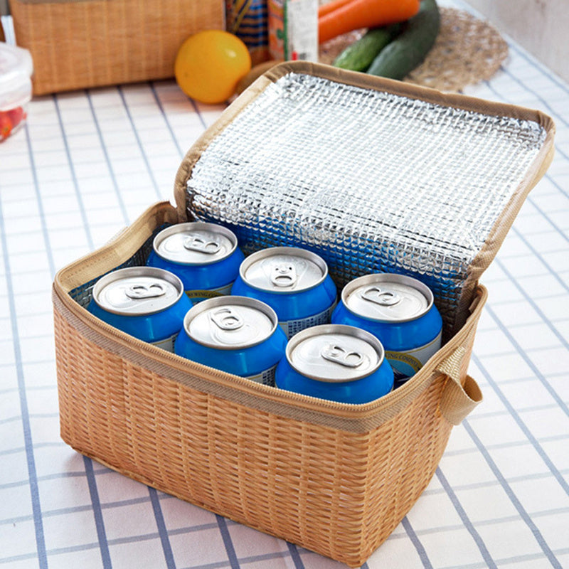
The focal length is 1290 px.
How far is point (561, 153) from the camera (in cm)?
118.7
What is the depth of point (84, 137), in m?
1.214
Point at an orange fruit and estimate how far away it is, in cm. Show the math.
Location: (211, 65)
Endpoints: (182, 89), (241, 40)
Size in pixels = sqrt((241 - 182)^2 + (89 - 40)^2) = 77 px
True size ≈ 7.4 cm
Distance from the camera = focal length * true size / size in pixels = 1290 * 7.4 / 77 = 124.0 cm
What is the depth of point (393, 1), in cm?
130.2
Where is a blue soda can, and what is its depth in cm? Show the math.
Location: (335, 365)
Endpoints: (281, 360), (392, 371)
Size in pixels = sqrt((392 - 281)^2 + (371 - 360)^2) = 112 px
True size ≈ 6.3 cm
Distance from the camera = focal length * true size / size in pixels = 1290 * 6.3 / 112 = 72.6 cm
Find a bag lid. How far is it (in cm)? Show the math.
Location: (368, 176)
Endpoints: (186, 156), (525, 193)
Size in pixels = sqrt((525 - 186)^2 + (193 - 156)^2) = 341 px
True size ≈ 22.1 cm
Distance from the camera = focal length * true size / size in pixels = 1290 * 22.1 / 341 = 83.6 cm
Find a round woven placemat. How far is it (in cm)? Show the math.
Location: (447, 54)
Endpoints: (319, 54), (507, 51)
Size in pixels = sqrt((507 - 319)^2 + (54 - 51)^2) = 188 px
True size ≈ 19.9 cm
Distance from the camera = focal length * true size / size in pixels = 1290 * 19.9 / 188 = 136.5 cm
